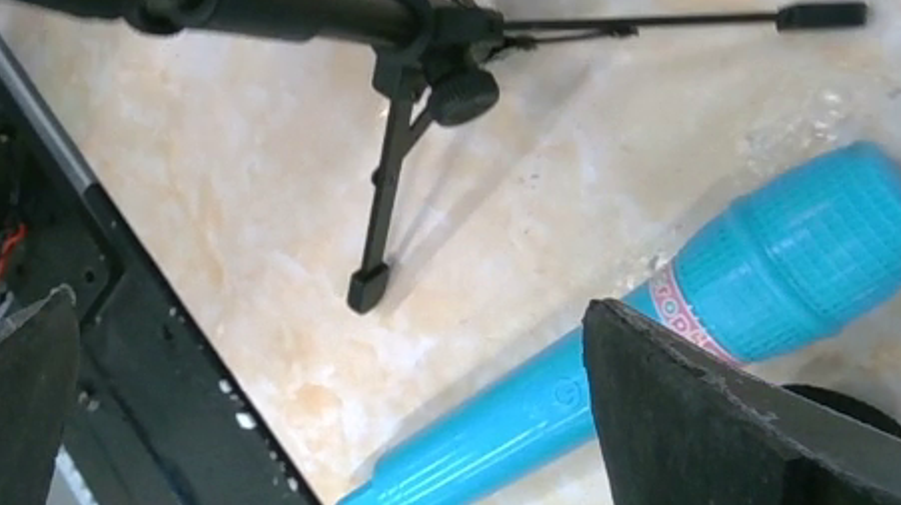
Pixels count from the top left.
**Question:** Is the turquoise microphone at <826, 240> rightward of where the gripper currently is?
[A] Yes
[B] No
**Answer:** [A]

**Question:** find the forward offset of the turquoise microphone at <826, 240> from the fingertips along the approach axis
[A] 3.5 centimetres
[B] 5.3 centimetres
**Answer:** [B]

